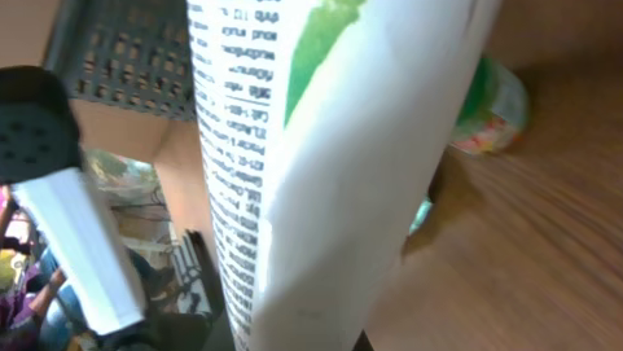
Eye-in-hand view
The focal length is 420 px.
Input: The spot at [67, 52] — depth? Answer in a sentence.
Output: The camera sees the spot at [67, 52] at a depth of 19.8 inches.
Input: Which object has the greater depth, the spot at [505, 149] or the spot at [192, 334]? Answer in a sentence.
Output: Of the spot at [505, 149] and the spot at [192, 334], the camera is farther from the spot at [192, 334].
Input: the depth at the spot at [203, 339]? Answer in a sentence.
Output: The spot at [203, 339] has a depth from the camera of 20.4 inches.
Input: Depth-wise, the spot at [466, 305] or the spot at [263, 338]: which comes first? Answer in a sentence.
Output: The spot at [466, 305] and the spot at [263, 338] differ in depth, and the closer of them is the spot at [263, 338].
Input: what depth is the spot at [88, 34] at
Answer in a sentence.
Output: In this image, the depth of the spot at [88, 34] is roughly 19.8 inches.
